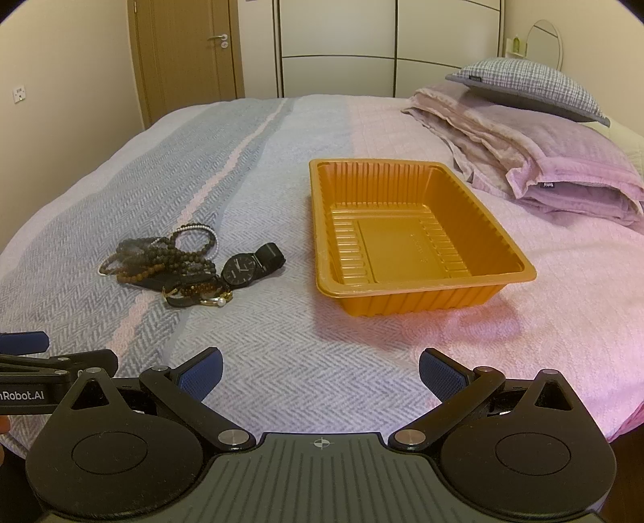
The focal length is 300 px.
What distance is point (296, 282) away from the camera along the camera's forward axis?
32.2 cm

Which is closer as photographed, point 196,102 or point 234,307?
point 234,307

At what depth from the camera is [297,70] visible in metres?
1.848

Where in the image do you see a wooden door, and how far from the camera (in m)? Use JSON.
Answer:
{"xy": [189, 60], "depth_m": 1.677}

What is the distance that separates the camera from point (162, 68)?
5.516 feet

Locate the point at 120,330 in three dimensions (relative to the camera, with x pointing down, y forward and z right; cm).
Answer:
(4.9, 24.5, -19.4)

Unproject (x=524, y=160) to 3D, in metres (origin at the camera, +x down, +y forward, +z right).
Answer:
(-0.203, 0.400, 0.350)

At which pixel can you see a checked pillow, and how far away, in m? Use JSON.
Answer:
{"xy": [527, 87], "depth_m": 0.468}

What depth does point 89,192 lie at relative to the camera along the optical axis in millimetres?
528

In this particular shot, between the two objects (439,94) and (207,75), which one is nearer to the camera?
(439,94)

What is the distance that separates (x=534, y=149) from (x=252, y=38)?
213.3cm

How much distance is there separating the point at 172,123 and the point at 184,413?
1.194 metres

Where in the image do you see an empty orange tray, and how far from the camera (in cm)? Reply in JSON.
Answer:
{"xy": [326, 258], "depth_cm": 24.9}

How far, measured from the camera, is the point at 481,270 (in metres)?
0.307

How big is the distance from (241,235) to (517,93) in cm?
69.3

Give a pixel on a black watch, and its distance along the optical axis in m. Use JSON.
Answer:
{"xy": [244, 270], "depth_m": 0.333}

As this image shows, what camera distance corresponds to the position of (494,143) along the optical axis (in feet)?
1.628

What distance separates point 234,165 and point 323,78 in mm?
1852

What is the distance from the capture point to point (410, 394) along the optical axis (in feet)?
0.677

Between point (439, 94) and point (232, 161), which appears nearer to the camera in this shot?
point (232, 161)

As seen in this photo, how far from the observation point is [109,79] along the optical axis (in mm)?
1399
